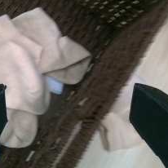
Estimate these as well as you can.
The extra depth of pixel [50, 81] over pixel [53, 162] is 70 millimeters.
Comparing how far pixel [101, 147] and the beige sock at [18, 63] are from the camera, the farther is pixel [101, 147].
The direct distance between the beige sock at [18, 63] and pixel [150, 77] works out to 209 millimeters.
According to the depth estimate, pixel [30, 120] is 225 millimeters from the camera.
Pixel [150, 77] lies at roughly 302 millimeters from the camera.
